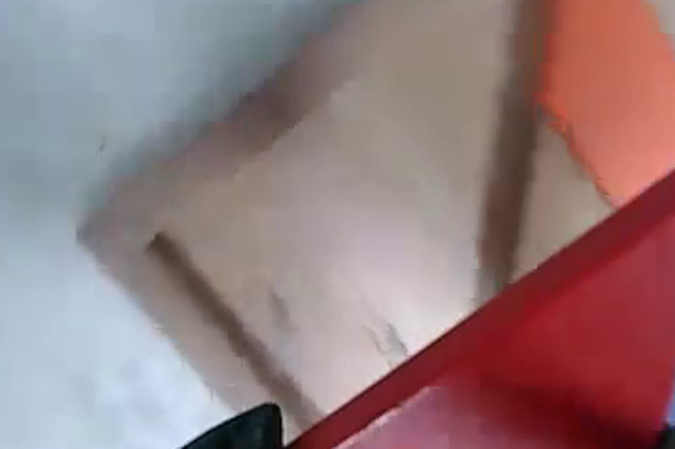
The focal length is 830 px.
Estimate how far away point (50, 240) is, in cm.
16.2
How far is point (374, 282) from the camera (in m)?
0.166
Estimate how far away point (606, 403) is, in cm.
11.8
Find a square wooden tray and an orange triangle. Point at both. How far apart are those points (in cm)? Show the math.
Square wooden tray: at (297, 115), depth ≈ 15.4 cm
Orange triangle: at (617, 61), depth ≈ 14.7 cm
Offset across the image ≈ 5.7 cm
Depth offset = 15.4 − 14.7 = 0.7 cm
Straight-line distance = √(offset across the image² + depth offset²) = √(5.7² + 0.7²) = 5.7 cm
